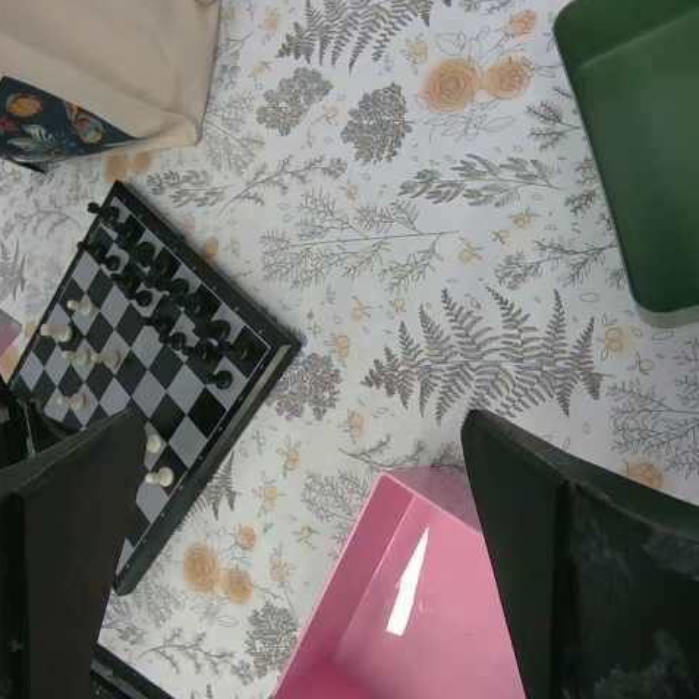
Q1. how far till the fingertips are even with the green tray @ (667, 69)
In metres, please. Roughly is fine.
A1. Roughly 0.26 metres.

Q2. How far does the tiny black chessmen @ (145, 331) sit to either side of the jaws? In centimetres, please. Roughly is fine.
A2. 14 centimetres left.

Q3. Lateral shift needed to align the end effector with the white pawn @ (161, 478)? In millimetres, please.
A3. 121 millimetres left.

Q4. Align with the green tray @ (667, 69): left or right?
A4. Right.

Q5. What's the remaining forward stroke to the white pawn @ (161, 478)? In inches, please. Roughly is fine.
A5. Roughly 6 inches.

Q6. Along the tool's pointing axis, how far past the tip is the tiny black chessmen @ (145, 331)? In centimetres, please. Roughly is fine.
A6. Roughly 27 centimetres.

